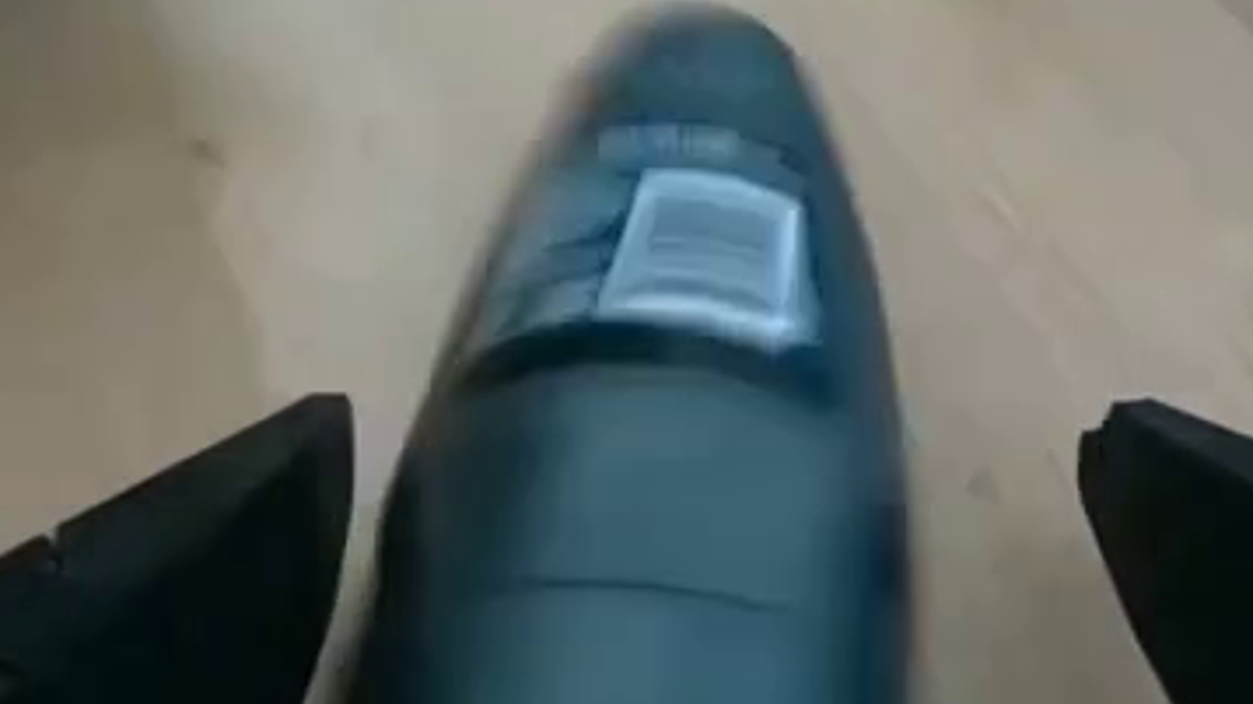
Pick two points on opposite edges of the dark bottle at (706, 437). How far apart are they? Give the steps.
True size: about 4.3 cm
Edges: (414, 437), (897, 437)
Size in pixels = 897 - 414 = 483 px
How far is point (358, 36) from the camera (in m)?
0.150
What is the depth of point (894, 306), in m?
0.129
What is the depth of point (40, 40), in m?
0.150
